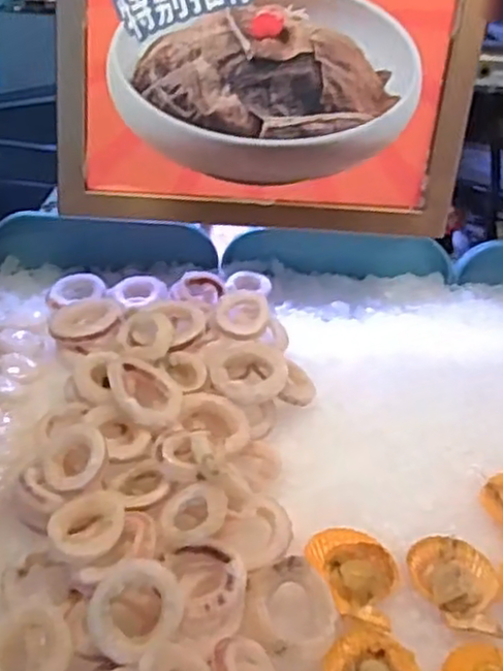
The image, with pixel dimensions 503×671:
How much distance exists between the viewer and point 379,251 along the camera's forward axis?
77.7cm

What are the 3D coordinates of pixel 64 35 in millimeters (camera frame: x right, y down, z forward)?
(-153, -245, 563)

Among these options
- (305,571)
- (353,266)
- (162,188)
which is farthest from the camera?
(353,266)

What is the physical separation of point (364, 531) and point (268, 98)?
35.5cm

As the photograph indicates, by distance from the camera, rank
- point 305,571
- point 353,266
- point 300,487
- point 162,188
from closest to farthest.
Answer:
point 305,571 → point 300,487 → point 162,188 → point 353,266

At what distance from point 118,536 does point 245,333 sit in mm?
243

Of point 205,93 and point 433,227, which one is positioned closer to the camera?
point 205,93

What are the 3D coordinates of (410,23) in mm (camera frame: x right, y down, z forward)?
(130, -257, 584)

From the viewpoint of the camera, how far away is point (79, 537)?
0.478 m

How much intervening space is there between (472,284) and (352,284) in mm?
130

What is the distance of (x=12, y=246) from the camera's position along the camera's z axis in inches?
29.80

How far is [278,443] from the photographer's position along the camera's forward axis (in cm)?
59.6

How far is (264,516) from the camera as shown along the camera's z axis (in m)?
0.528

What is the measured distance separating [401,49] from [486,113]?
2.698 feet

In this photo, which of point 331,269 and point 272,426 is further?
point 331,269

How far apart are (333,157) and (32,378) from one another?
32.9 centimetres

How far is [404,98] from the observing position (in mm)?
608

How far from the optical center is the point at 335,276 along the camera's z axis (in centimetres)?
78.3

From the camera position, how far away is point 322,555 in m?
0.523

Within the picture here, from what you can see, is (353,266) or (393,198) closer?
(393,198)

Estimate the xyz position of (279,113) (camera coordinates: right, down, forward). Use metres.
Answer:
(0.023, -0.191, 0.605)

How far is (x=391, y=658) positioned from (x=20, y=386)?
1.166 feet

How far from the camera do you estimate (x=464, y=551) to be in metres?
0.543
